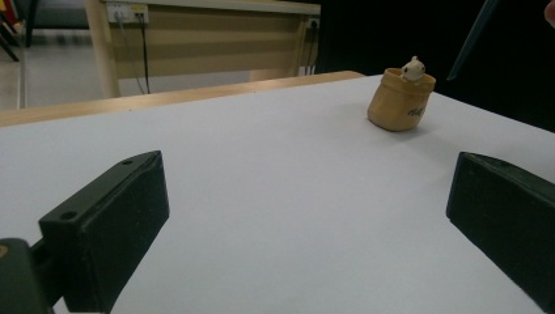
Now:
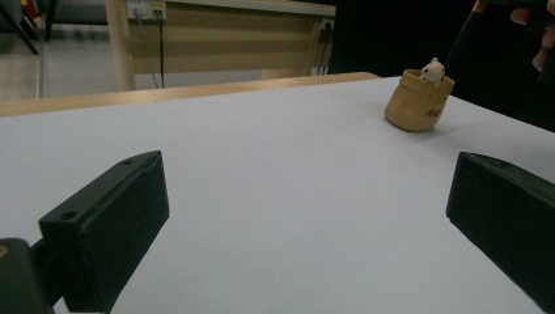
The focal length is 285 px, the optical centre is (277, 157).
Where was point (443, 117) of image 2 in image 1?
[425, 115]
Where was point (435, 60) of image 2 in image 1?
[414, 59]
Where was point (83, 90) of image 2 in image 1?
[66, 97]
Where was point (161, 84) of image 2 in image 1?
[146, 89]
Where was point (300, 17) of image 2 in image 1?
[285, 17]
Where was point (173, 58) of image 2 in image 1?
[157, 61]
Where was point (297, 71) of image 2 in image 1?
[285, 71]
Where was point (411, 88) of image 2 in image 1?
[392, 87]
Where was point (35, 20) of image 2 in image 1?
[15, 25]
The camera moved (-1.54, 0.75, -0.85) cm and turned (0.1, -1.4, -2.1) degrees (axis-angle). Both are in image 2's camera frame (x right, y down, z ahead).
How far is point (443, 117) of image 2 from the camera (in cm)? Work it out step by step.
Match in image 1: (425, 115)
Lens distortion: small
With the camera's turn undone = (425, 115) rotated by (-0.1, 1.4, 2.1) degrees = (435, 121)
Parallax in x = 435 − 443 = -8 px, too small to triangulate
Depth by eye ≈ 50.0 cm
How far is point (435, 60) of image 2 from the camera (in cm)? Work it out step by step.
Match in image 1: (414, 59)
Lens distortion: small
With the camera's turn undone = (414, 59) rotated by (-0.1, 1.4, 2.1) degrees = (426, 64)
Parallax in x = 426 − 435 = -9 px, too small to triangulate
Depth by eye ≈ 38.3 cm
